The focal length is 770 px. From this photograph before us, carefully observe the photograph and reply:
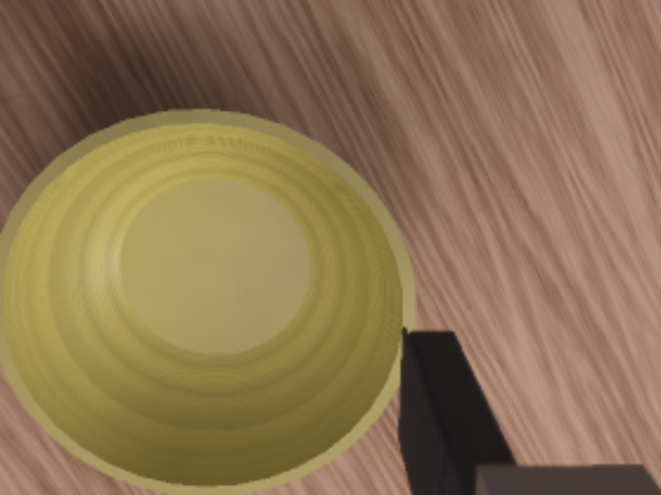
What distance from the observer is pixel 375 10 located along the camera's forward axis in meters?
0.181

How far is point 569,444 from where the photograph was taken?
0.230m

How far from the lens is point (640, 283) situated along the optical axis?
21.2cm

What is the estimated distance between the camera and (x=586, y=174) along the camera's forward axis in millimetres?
200

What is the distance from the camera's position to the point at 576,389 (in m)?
0.223

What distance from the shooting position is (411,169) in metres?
0.197

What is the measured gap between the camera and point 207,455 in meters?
0.197

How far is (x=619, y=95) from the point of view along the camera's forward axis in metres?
0.192
